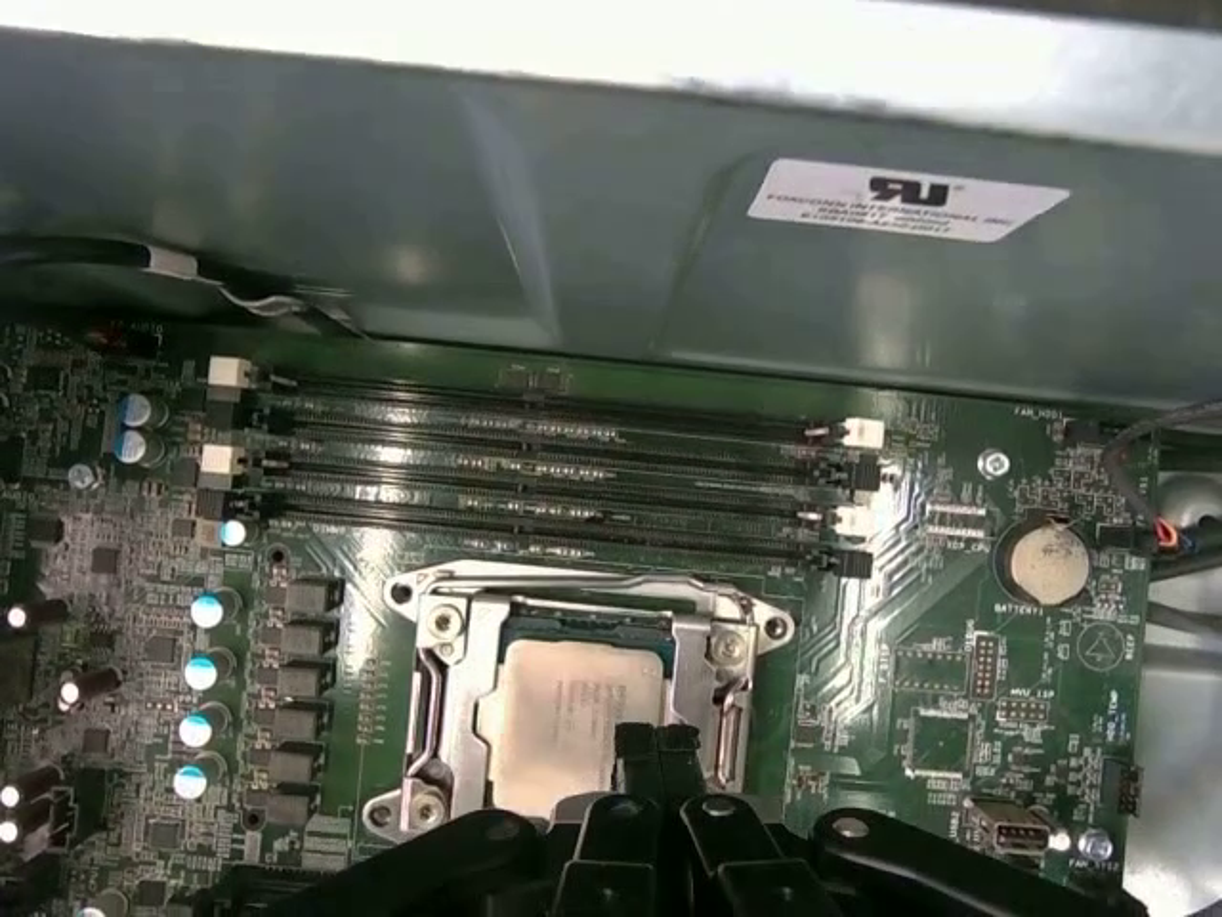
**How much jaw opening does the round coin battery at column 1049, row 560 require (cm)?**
Just about 2.0 cm.

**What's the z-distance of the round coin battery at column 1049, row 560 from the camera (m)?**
The camera is 0.186 m from the round coin battery at column 1049, row 560.

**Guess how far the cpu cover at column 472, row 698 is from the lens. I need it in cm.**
Roughly 18.2 cm.

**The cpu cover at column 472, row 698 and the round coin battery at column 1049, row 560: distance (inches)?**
I'd say 5.7 in.

